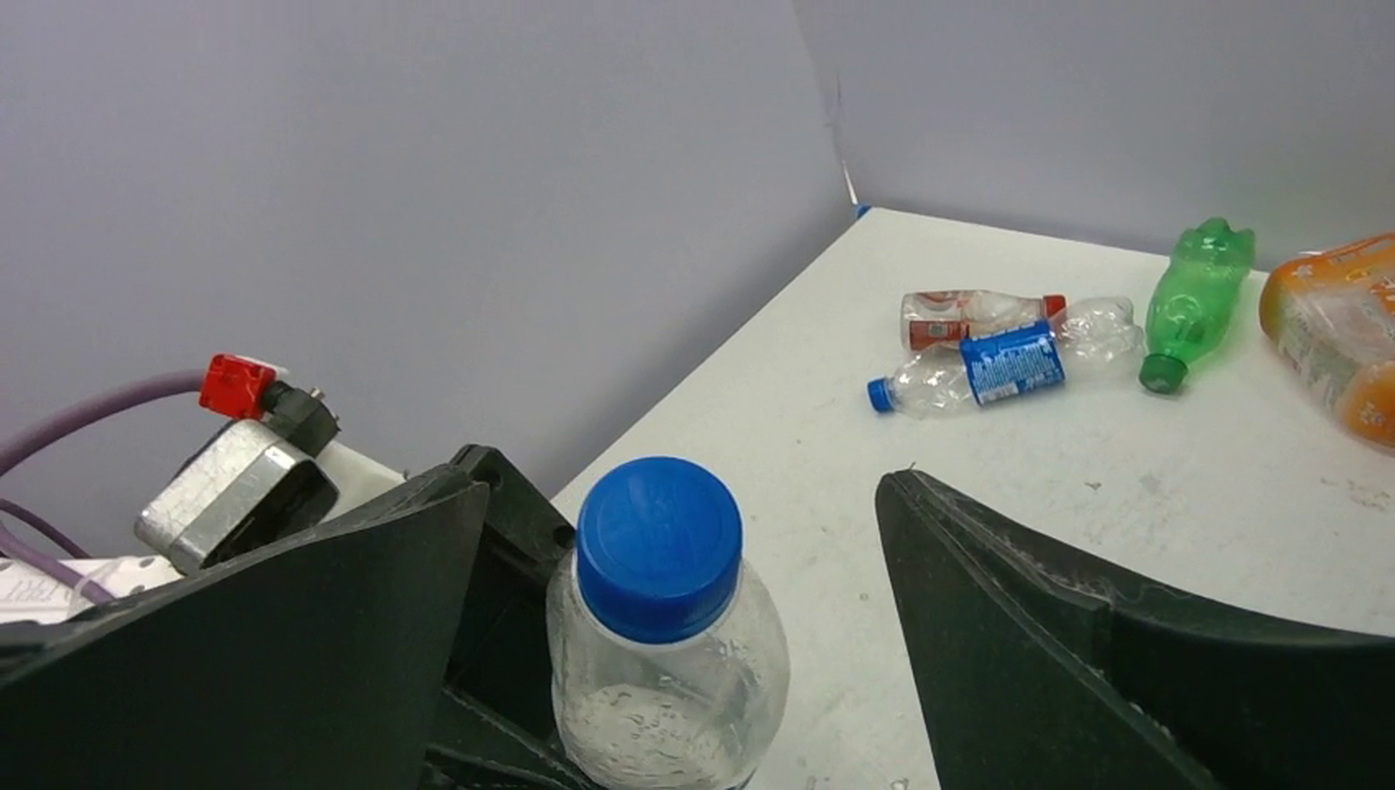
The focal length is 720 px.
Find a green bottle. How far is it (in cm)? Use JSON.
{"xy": [1213, 254], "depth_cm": 59.1}
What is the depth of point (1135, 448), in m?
0.56
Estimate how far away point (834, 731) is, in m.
0.50
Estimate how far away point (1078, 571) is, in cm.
8.9
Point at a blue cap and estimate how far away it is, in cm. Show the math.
Position in the image: (660, 517)
Endpoints: (659, 458), (659, 642)
Apparent size = 642 − 458 = 184 px
Physical size ≈ 3.5 cm
Depth = focal length × physical size ÷ apparent size = 720 × 3.5 ÷ 184 = 13.7 cm
